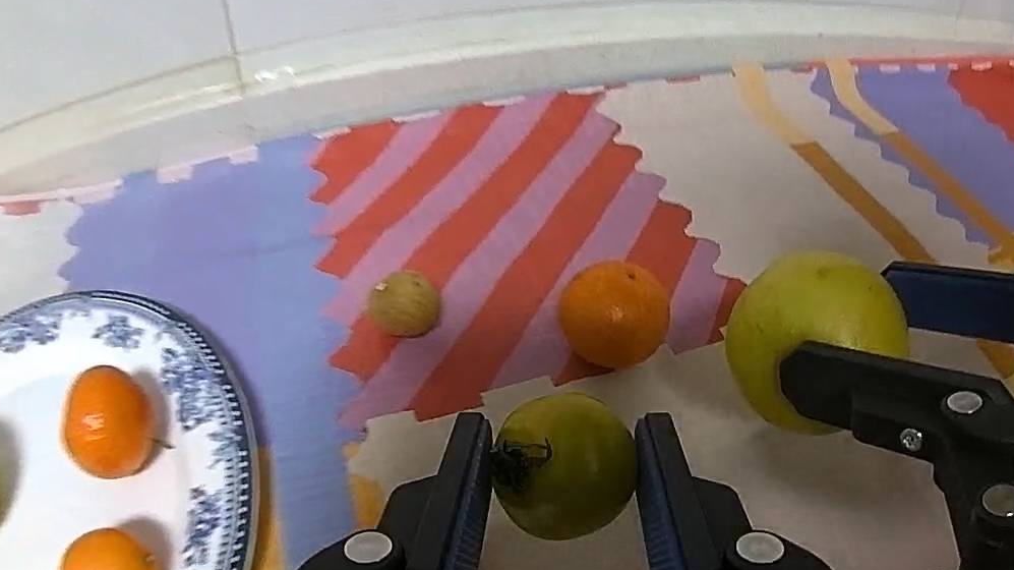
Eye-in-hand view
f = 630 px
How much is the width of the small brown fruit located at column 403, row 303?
2.7 centimetres.

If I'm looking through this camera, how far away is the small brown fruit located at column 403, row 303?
23.6 centimetres.

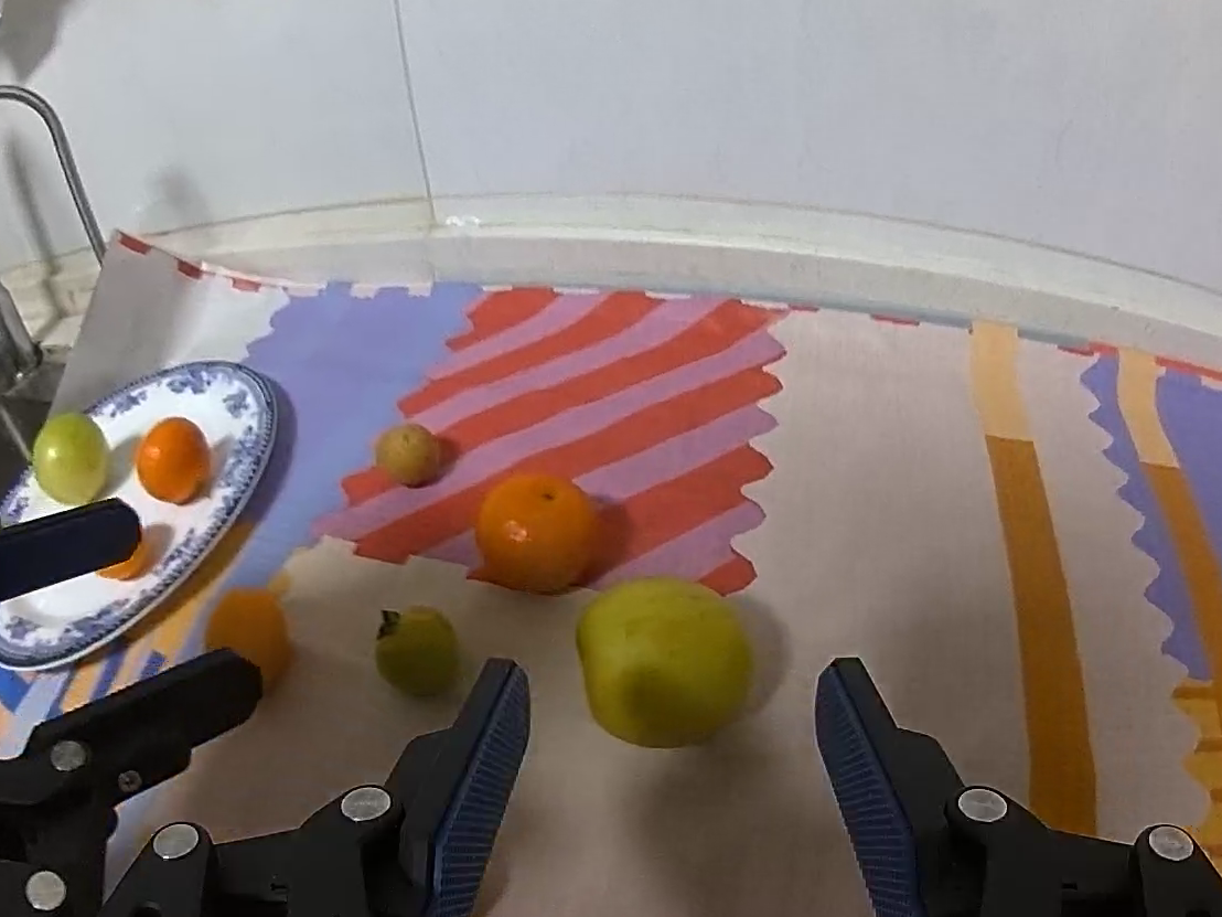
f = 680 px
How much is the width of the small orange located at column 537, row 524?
4.2 centimetres.

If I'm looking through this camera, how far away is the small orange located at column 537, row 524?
22.0 centimetres.

